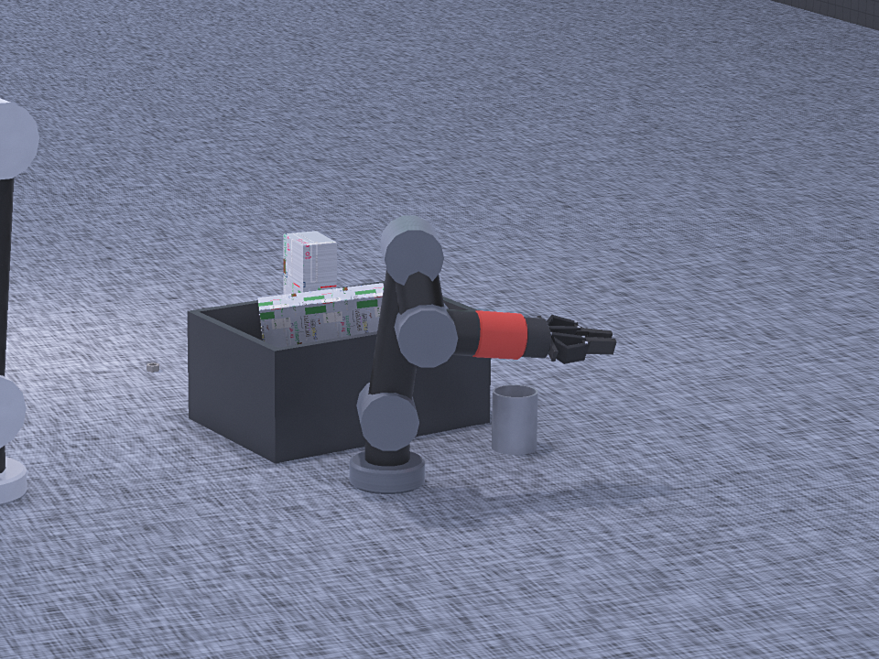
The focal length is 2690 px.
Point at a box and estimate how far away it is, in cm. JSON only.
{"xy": [320, 315], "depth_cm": 401.3}
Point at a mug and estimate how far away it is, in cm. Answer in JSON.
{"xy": [515, 419], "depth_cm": 394.6}
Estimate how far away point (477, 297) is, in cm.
484.1
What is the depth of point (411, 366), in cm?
376.2
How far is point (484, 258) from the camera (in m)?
5.12
